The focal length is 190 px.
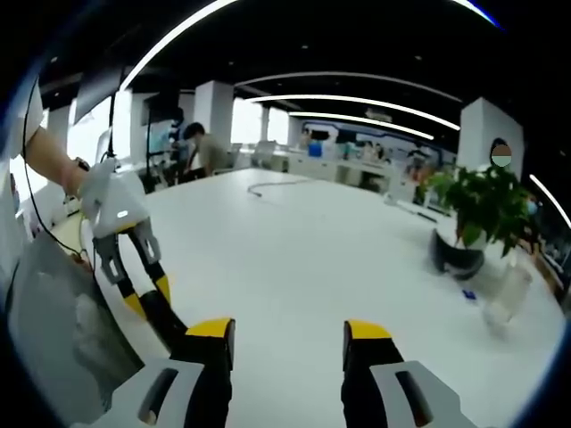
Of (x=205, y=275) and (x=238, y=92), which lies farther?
(x=238, y=92)

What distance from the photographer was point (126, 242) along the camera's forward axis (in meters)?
0.343

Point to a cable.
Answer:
[260,194]

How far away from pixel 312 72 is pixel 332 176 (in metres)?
2.316

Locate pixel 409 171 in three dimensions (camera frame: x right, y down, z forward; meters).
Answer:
(1.918, -0.905, 2.401)

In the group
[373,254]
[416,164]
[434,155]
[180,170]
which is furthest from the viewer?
[434,155]

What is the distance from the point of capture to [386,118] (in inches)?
163.94

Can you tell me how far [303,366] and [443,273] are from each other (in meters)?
0.413

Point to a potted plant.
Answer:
[482, 201]

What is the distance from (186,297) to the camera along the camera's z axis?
0.821 feet

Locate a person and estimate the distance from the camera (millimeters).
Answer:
(201, 147), 1895 millimeters

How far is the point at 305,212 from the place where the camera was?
23.77 inches

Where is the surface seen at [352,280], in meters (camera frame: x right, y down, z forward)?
(0.122, 0.094, 0.323)

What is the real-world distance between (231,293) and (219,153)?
2226 millimetres

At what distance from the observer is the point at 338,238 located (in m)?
0.467

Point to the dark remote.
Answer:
(167, 319)

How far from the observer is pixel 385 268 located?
0.359 m

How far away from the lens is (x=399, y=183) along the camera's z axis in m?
2.245

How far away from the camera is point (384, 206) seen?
78.0 cm

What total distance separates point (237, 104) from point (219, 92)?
3.676ft

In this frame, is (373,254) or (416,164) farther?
(416,164)

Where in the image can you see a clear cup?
(504, 294)
